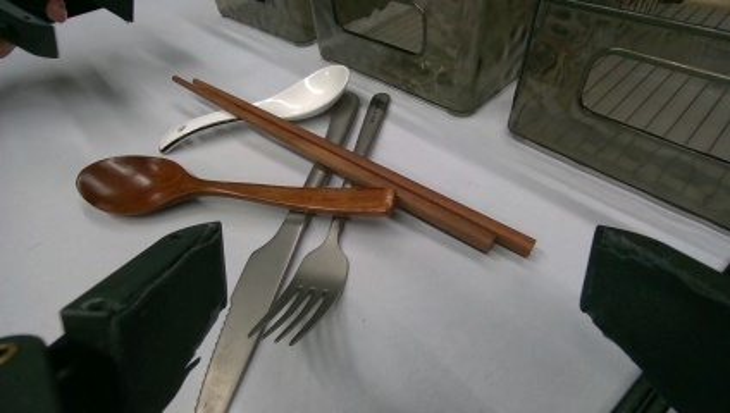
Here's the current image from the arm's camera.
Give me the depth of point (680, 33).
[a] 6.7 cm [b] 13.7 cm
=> b
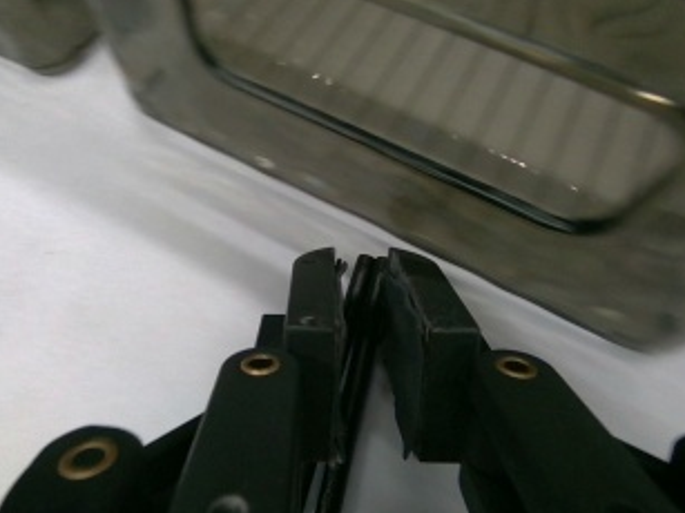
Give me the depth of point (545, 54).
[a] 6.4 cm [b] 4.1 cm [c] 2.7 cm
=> a
